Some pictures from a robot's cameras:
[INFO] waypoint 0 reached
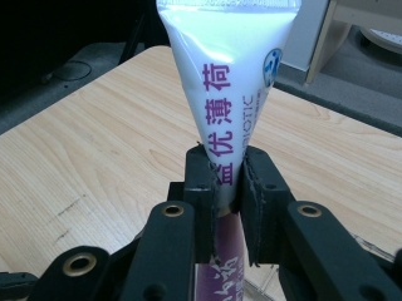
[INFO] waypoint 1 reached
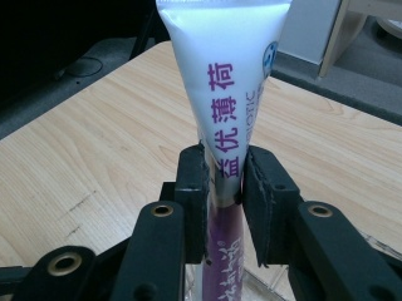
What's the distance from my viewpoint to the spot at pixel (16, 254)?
about 0.229 metres
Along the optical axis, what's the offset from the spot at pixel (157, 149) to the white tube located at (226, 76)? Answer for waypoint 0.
about -0.223 metres
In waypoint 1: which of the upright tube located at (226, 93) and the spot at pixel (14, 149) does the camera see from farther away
the spot at pixel (14, 149)
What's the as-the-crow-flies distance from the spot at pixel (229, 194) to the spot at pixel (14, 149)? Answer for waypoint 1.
about 0.309 metres
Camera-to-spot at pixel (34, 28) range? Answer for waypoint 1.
about 1.166 metres
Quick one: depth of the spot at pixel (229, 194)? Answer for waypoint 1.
about 0.094 metres
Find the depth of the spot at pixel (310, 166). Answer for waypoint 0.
about 0.282 metres
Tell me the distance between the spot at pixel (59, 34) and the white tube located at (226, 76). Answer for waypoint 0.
about 1.476 metres
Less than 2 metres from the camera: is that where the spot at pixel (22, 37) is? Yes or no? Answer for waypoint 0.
yes
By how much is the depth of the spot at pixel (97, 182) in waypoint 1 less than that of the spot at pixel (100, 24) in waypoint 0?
1.136 metres
